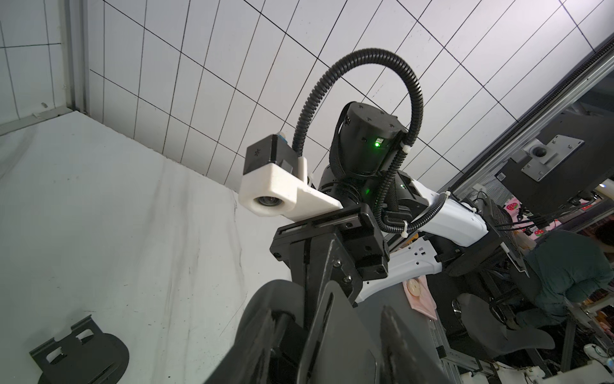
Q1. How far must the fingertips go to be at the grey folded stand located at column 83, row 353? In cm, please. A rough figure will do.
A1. Estimated at 41 cm.

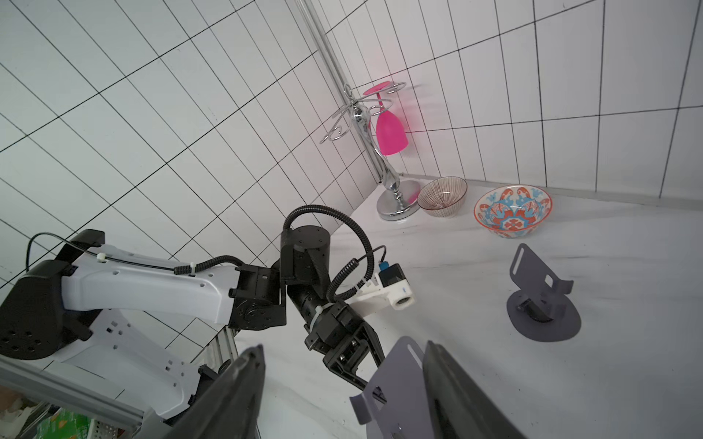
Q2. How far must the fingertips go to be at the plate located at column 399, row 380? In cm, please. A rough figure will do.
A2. Estimated at 11 cm.

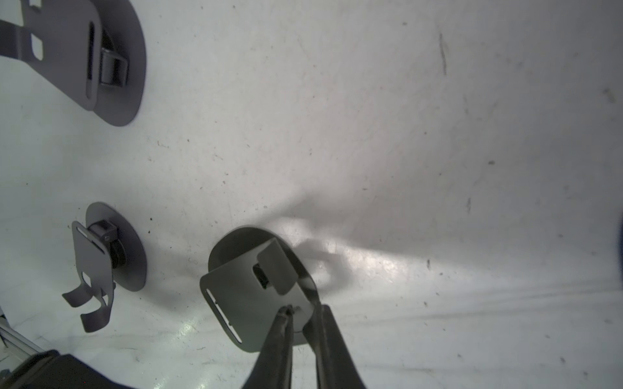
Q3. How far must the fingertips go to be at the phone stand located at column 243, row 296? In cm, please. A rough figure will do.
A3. Estimated at 5 cm.

